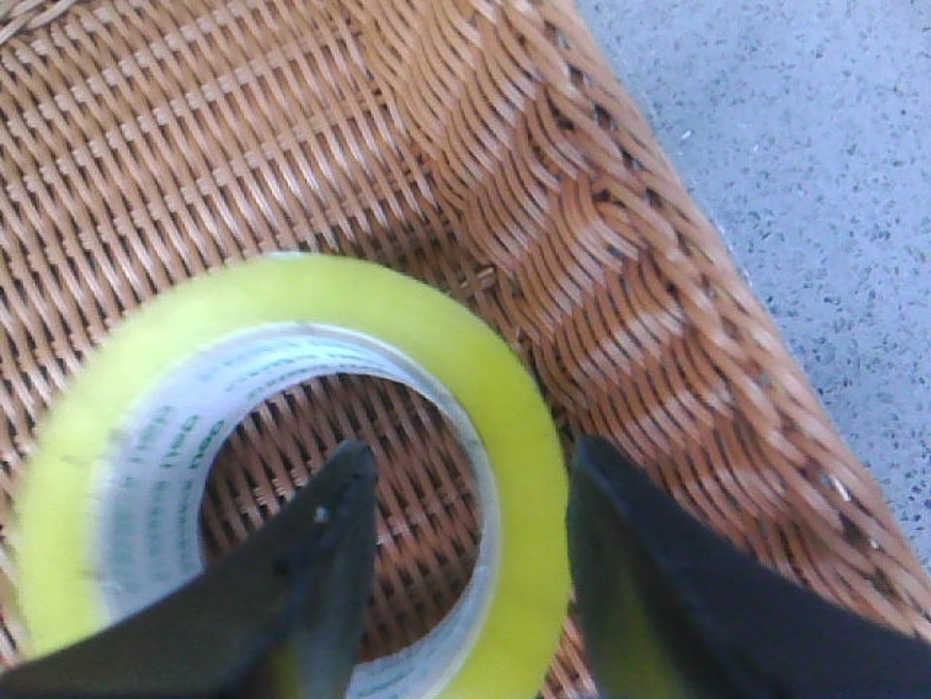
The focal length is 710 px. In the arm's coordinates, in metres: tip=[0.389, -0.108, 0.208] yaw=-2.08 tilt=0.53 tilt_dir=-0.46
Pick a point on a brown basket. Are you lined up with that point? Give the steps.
Brown basket: at (460, 144)
Where the gripper would land: (463, 494)
Offset right in the image ~ -0.004 m
Offset up in the image ~ 0.095 m
Image right, in the arm's axes = (cos(yaw), sin(yaw)) = (cos(-2.08), sin(-2.08)) = (-0.487, -0.873)
Image up, in the arm's axes = (-sin(yaw), cos(yaw)) = (0.873, -0.487)
Move = offset right * image right + offset up * image up = -0.004 * (-0.487, -0.873) + 0.095 * (0.873, -0.487) = (0.085, -0.043) m
Goal = tip + move = (0.389, -0.108) + (0.085, -0.043) = (0.474, -0.151) m
Distance to move = sqrt(0.085**2 + (-0.043)**2) = 0.095 m
Lined up (within 0.02 m)? 0.095 >= 0.02, so no
